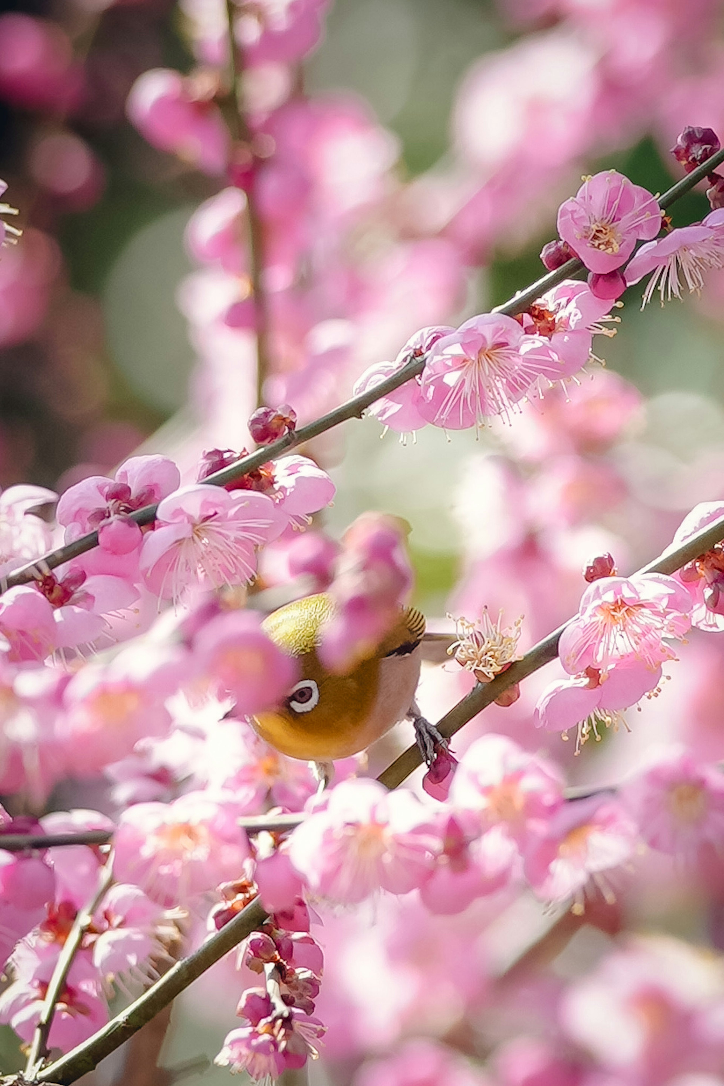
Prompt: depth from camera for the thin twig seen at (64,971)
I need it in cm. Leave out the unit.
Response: 38.1

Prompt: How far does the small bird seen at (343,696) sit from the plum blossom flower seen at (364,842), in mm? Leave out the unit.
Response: 48

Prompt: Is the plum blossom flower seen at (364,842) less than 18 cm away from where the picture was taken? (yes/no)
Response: No.

